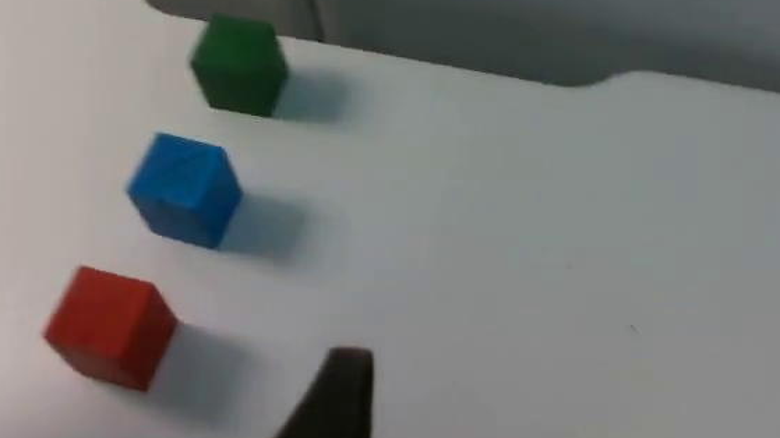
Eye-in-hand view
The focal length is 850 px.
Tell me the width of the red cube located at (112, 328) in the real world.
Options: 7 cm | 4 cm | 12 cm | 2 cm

7 cm

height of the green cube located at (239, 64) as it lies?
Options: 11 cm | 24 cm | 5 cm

5 cm

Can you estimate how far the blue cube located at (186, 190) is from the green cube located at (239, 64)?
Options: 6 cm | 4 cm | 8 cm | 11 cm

11 cm

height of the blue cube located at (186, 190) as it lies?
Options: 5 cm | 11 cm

5 cm

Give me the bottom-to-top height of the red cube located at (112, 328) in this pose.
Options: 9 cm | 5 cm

5 cm

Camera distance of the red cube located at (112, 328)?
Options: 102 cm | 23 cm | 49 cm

49 cm

